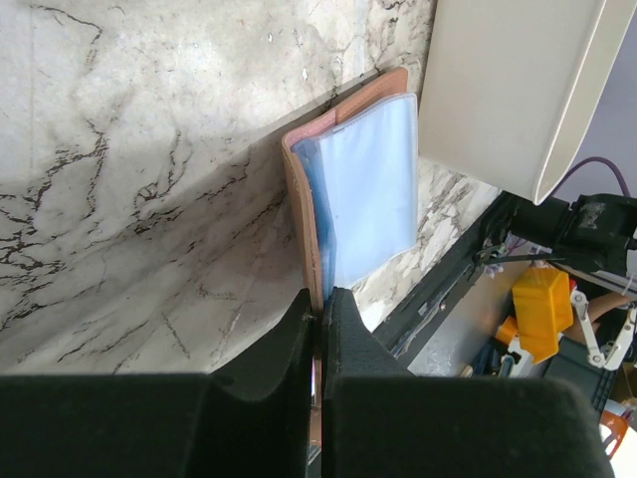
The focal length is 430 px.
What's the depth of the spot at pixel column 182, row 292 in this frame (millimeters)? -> Estimated at 167 mm.
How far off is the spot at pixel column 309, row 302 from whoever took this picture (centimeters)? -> Depth: 12.8 cm.
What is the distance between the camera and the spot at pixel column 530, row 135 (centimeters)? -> Its depth is about 21.7 cm.
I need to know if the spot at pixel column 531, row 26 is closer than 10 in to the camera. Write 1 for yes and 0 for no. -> 1
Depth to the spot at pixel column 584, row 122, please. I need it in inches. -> It's about 11.0 in away.
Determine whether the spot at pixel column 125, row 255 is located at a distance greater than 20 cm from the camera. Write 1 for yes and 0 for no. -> 0
